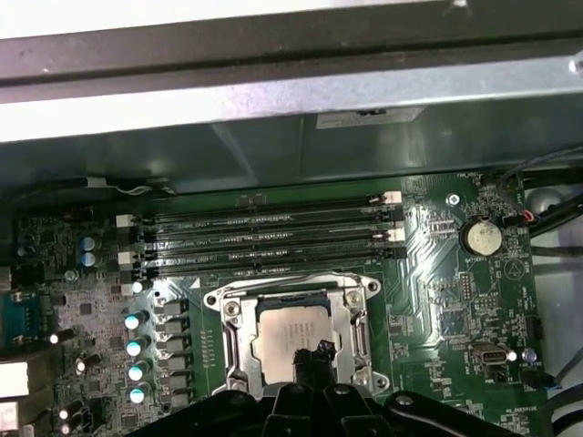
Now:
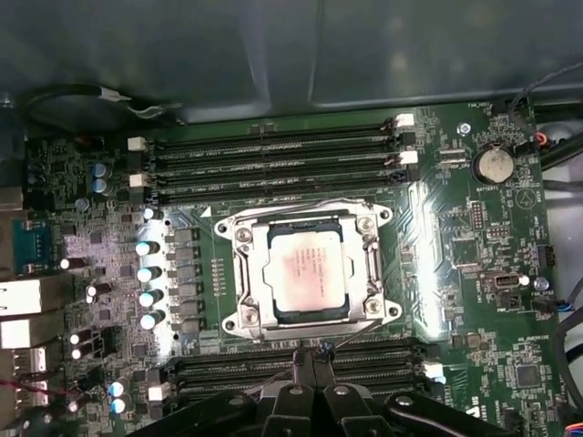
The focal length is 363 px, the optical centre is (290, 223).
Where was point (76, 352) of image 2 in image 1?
[65, 428]
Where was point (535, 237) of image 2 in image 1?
[523, 308]
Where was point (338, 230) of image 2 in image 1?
[326, 305]
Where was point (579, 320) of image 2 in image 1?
[569, 401]
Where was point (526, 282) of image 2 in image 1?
[513, 358]
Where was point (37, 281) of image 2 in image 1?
[25, 363]
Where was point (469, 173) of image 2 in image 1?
[458, 244]
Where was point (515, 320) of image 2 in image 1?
[502, 392]
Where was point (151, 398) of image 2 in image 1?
out of view
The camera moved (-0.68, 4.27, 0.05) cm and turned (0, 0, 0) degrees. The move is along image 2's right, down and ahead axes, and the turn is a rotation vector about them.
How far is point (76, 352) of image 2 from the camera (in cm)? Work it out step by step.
Same point in image 1: (65, 428)
Lens distortion: small
With the camera's turn undone = (65, 428) rotated by (0, 0, 0) degrees = (65, 428)
Shift in y = 428 − 352 = 76 px
Pixels from centre = 428 − 223 = 205 px
Depth = (focal length × move down − pixels from centre × move ahead) ÷ shift = (363 × 4.27 − 205 × 0.05) ÷ 76 = (1550.01 − 10.25) ÷ 76 = 1539.76 ÷ 76 = 20.3 cm
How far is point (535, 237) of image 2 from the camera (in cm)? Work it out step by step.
Same point in image 1: (523, 308)
Lens distortion: small
With the camera's turn undone = (523, 308) rotated by (0, 0, 0) degrees = (523, 308)
Shift in y = 308 − 237 = 71 px
Pixels from centre = 308 − 223 = 85 px
Depth = (focal length × move down − pixels from centre × move ahead) ÷ shift = (363 × 4.27 − 85 × 0.05) ÷ 71 = (1550.01 − 4.25) ÷ 71 = 1545.76 ÷ 71 = 21.8 cm
